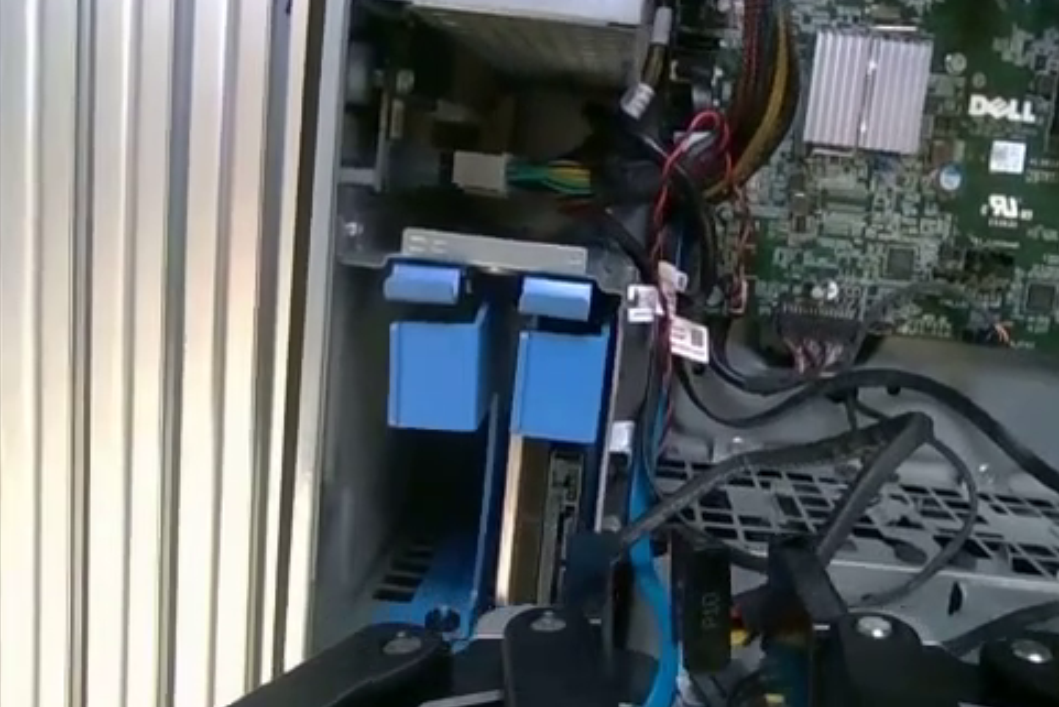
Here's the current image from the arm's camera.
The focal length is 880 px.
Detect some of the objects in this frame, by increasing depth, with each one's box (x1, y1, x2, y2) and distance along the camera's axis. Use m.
ribbed metal panel: [423, 9, 641, 86], 0.244 m
black cable: [614, 115, 718, 300], 0.267 m
multicolored wire bundle: [506, 161, 592, 196], 0.277 m
ribbed metal panel: [801, 31, 934, 154], 0.330 m
black cable: [711, 319, 823, 396], 0.350 m
black cable: [678, 363, 834, 429], 0.351 m
black cable: [845, 399, 982, 610], 0.363 m

